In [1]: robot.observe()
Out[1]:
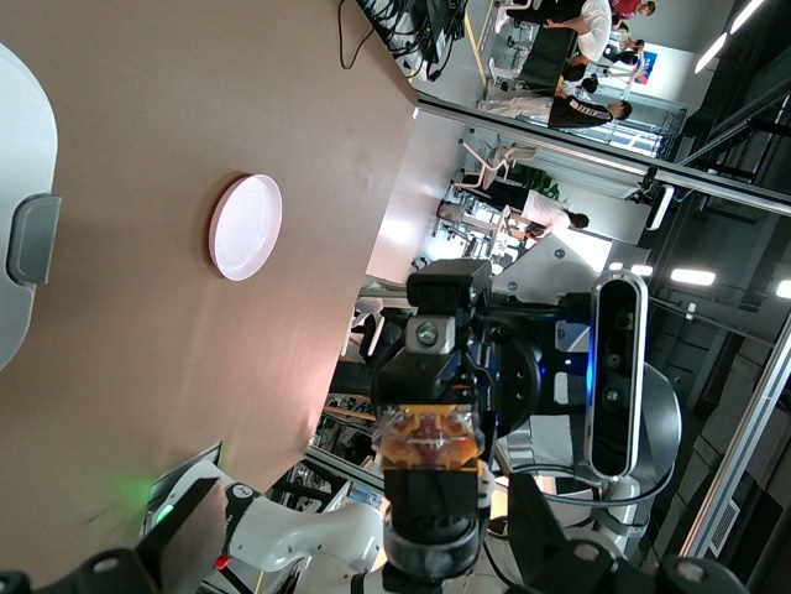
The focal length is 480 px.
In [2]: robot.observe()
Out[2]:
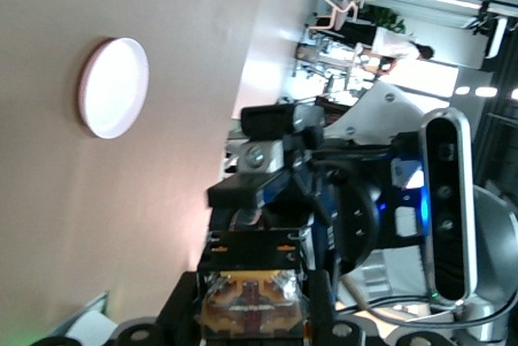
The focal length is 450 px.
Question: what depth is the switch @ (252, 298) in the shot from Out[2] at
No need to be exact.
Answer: 135mm.

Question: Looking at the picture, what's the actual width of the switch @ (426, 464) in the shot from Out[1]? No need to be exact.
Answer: 21mm.

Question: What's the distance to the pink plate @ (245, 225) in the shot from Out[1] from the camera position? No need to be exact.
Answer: 824mm.

